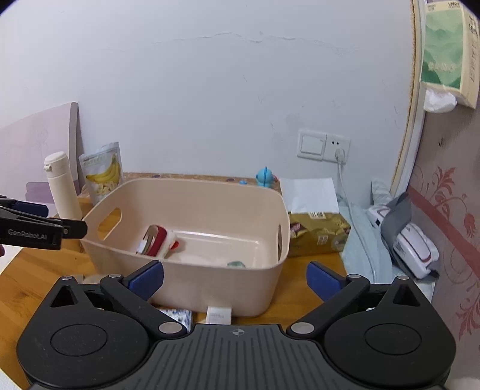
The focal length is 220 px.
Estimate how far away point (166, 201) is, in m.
0.43
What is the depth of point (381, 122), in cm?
58.8
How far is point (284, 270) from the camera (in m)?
0.38
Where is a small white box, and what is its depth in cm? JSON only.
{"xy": [219, 315], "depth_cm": 26.1}
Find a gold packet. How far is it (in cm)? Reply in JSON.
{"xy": [318, 231], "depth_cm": 38.9}
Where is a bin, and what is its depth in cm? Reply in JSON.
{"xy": [228, 288], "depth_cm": 24.5}
